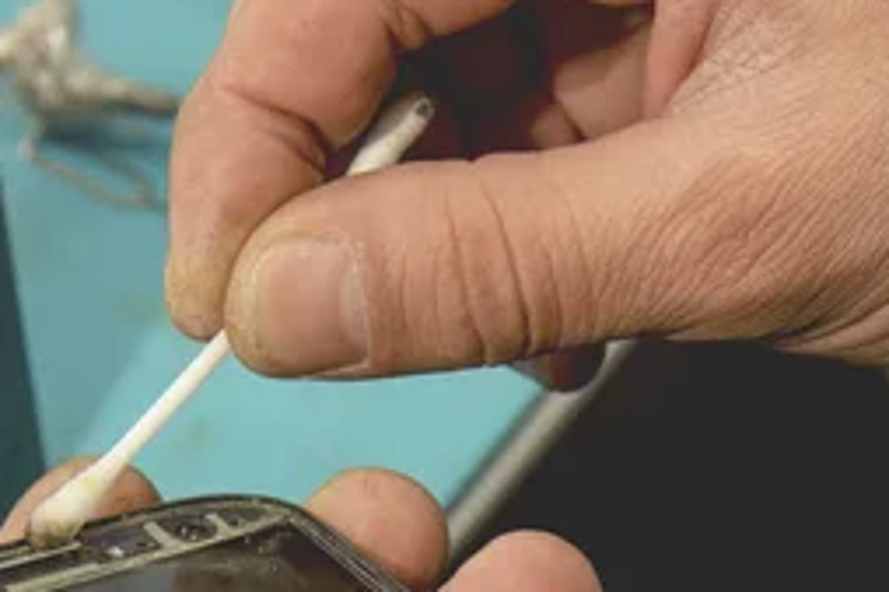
### Give the true size of the cotton swab along its longest axis.
7.0 cm

### What's the depth to the cotton swab?
40.5 cm

